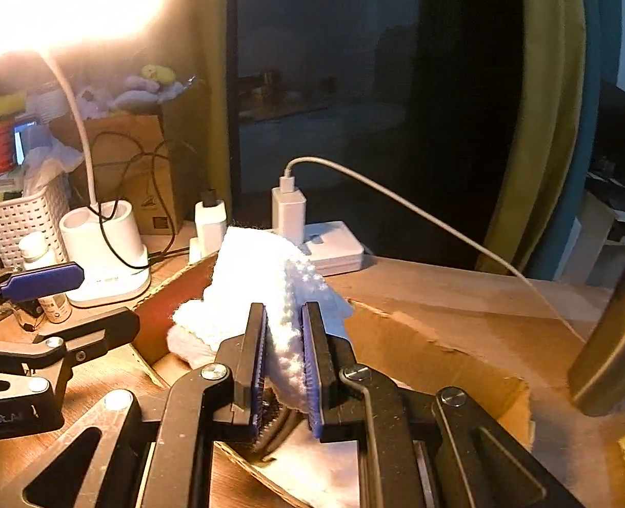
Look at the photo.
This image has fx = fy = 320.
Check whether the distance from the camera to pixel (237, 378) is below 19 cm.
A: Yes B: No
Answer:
A: Yes
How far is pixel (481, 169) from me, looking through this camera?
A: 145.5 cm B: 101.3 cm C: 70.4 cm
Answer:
C: 70.4 cm
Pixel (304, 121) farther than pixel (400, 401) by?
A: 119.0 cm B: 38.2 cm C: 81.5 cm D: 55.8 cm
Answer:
D: 55.8 cm
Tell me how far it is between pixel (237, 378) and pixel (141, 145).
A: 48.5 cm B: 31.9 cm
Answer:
B: 31.9 cm
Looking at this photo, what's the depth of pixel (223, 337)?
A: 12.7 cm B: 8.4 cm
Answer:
A: 12.7 cm
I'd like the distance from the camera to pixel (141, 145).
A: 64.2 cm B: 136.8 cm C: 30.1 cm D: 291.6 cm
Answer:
C: 30.1 cm
